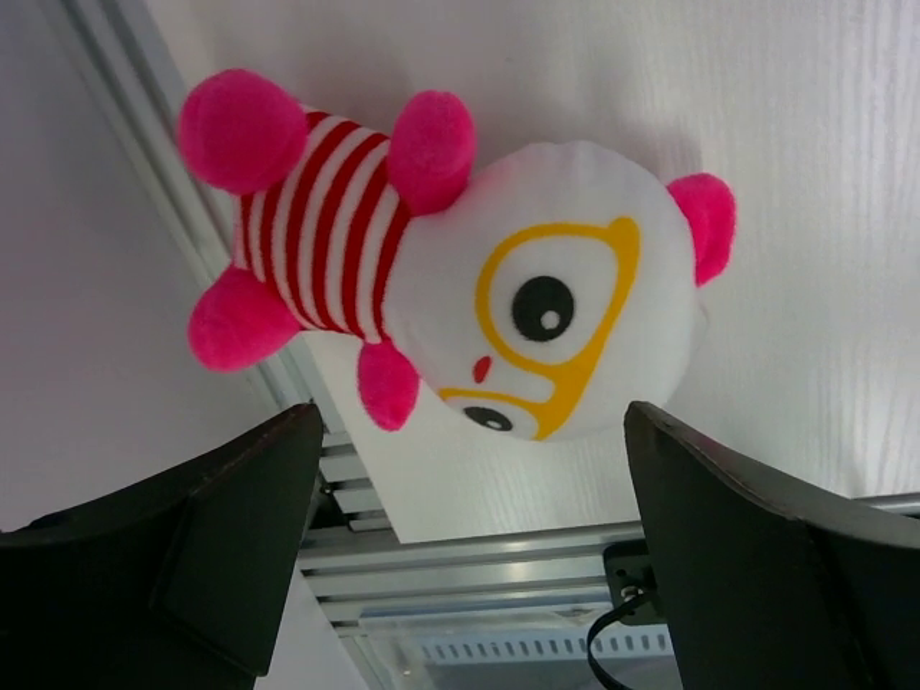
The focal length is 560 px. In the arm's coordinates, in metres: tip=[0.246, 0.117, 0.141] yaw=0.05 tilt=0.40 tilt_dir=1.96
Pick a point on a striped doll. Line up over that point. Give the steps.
Striped doll: pixel (528, 286)
Going straight down, the gripper lands at: (490, 342)
Error right in the image ~ 0.012 m
Error up in the image ~ 0.020 m
Image right, in the arm's axes = (cos(yaw), sin(yaw)) = (cos(0.05), sin(0.05)) = (0.999, 0.050)
Image up, in the arm's axes = (-sin(yaw), cos(yaw)) = (-0.050, 0.999)
Move = error right * image right + error up * image up = 0.012 * (0.999, 0.050) + 0.020 * (-0.050, 0.999) = (0.011, 0.021) m
Goal = tip + move = (0.246, 0.117) + (0.011, 0.021) = (0.257, 0.138) m
Distance to move = sqrt(0.011**2 + 0.021**2) = 0.024 m
Lined up before the move (within 0.02 m)? 0.024 >= 0.02, so no
